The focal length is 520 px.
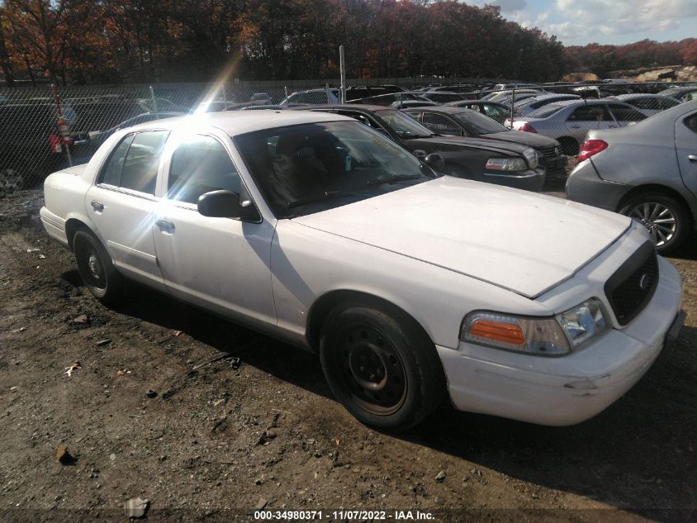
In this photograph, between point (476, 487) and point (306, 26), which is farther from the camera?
point (306, 26)

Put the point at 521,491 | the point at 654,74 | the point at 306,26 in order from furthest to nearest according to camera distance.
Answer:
the point at 654,74
the point at 306,26
the point at 521,491

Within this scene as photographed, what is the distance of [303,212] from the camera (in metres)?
3.07

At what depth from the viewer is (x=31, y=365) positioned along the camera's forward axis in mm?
3848

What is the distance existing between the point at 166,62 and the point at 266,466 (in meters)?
45.5

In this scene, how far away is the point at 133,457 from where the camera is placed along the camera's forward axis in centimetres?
277

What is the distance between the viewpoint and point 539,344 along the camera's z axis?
2194mm

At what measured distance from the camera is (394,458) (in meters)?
2.63

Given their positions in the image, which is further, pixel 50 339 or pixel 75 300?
pixel 75 300

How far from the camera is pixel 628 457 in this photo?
2519mm

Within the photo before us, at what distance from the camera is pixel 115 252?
168 inches

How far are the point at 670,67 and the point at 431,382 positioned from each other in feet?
279

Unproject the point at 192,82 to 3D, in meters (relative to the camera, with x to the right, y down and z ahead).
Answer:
(-12.62, -14.45, 42.02)

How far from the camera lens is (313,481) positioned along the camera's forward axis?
2510mm

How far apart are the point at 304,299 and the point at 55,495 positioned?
60.7 inches

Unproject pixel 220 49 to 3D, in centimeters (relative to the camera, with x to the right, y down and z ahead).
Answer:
(-1079, -1783, 4377)

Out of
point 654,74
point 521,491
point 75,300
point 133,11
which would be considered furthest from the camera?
point 654,74

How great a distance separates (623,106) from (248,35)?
130ft

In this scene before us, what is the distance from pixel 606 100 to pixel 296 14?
4018cm

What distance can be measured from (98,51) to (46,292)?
131 ft

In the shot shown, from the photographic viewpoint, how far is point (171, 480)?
101 inches

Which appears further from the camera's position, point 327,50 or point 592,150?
point 327,50

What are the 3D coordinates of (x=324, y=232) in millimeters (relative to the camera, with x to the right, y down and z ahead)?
(-132, -157, 2826)
